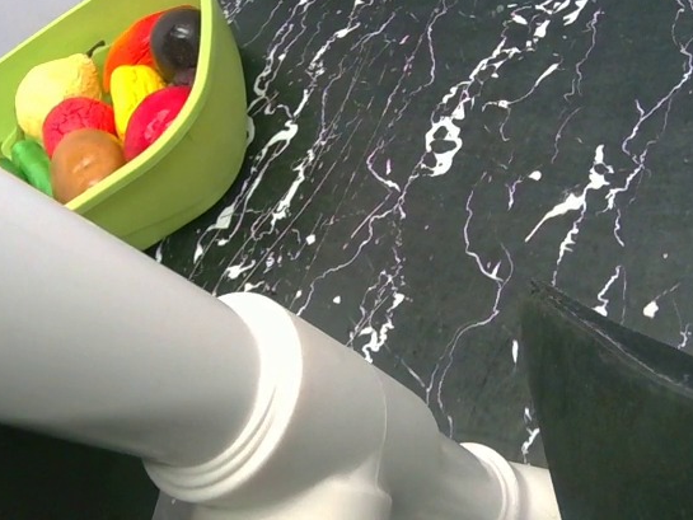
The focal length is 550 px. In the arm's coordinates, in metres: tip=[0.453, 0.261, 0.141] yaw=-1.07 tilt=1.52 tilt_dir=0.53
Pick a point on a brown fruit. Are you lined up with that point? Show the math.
Brown fruit: at (88, 154)
Where the gripper would land if lowered vertically: (484, 418)
Offset right in the picture: about -0.228 m
Offset up in the picture: about 0.189 m
Picture right, in the arm's axes = (cos(yaw), sin(yaw)) = (cos(-1.07), sin(-1.07)) = (0.480, -0.877)
Picture up, in the arm's axes = (-sin(yaw), cos(yaw)) = (0.877, 0.480)
Move = offset right * picture right + offset up * picture up = -0.228 * (0.480, -0.877) + 0.189 * (0.877, 0.480) = (0.056, 0.291) m
Goal = tip + move = (0.453, 0.261) + (0.056, 0.291) = (0.509, 0.552) m
Distance to move = sqrt(0.056^2 + 0.291^2) = 0.296 m
Lined up (within 0.02 m)? 0.296 >= 0.02, so no
